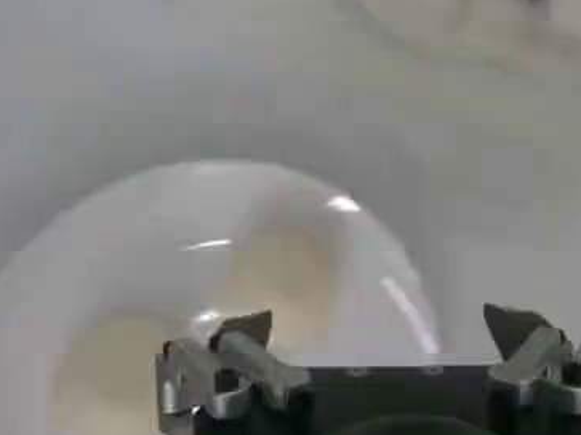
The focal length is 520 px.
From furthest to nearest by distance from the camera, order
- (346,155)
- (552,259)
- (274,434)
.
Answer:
(552,259)
(346,155)
(274,434)

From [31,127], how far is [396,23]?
0.245 metres

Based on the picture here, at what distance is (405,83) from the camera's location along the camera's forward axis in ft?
1.297

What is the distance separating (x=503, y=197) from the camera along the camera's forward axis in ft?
1.389

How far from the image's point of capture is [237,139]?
366mm

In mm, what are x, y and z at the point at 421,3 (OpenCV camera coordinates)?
(83, -135, 317)

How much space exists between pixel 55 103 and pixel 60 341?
0.145m

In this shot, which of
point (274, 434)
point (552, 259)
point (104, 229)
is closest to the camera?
point (274, 434)

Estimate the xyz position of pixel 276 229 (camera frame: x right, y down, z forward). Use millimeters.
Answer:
(-9, 8, 364)

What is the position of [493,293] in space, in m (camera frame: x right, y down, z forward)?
(0.172, 0.064, 0.426)

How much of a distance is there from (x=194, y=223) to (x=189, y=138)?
5.7 centimetres

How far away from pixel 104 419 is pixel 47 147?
17.2 cm

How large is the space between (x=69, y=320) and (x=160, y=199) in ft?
0.297

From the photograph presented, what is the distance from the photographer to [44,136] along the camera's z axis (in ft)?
1.105

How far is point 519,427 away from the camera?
0.120 meters

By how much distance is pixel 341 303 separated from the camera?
0.381 m

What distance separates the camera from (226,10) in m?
0.359

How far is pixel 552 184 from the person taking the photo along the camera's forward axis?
43.6 cm

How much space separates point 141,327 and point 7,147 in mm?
135

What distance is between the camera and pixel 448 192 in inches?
16.15

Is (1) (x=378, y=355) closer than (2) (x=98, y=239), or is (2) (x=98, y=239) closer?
(2) (x=98, y=239)

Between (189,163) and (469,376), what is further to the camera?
(189,163)
